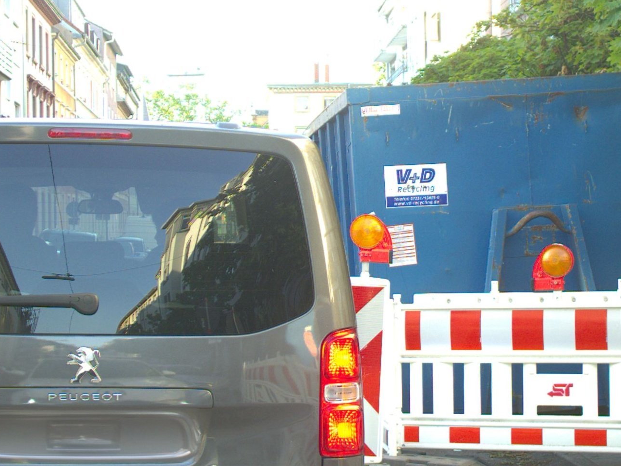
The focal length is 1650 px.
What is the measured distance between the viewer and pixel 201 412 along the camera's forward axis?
504cm

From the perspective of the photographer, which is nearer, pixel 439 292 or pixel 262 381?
pixel 262 381

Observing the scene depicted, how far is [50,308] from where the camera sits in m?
4.99

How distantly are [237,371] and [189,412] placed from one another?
0.63ft

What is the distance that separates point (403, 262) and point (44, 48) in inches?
2121

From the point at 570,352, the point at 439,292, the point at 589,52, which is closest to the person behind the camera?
the point at 570,352

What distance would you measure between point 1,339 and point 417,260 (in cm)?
692

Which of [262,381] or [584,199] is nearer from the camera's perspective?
[262,381]

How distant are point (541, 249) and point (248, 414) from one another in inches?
273

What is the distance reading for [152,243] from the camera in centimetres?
507

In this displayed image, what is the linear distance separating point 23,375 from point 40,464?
0.27 m

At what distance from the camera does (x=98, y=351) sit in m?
5.01

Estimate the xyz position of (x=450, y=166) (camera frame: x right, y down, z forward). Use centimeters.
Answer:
(99, -47, 1171)

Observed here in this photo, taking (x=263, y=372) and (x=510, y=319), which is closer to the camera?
(x=263, y=372)

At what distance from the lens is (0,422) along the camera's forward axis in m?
4.95

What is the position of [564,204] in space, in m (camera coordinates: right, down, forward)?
(1.81, -0.20, 11.74)

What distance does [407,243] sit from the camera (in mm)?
11687

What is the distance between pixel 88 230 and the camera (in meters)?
5.05

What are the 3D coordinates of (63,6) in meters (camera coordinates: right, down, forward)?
(-9.88, -8.99, 65.90)

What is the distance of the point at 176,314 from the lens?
16.7ft

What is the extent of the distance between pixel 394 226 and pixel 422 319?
1534 mm

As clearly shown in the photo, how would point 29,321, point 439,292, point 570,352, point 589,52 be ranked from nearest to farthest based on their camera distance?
point 29,321
point 570,352
point 439,292
point 589,52

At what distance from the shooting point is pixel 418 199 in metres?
11.7
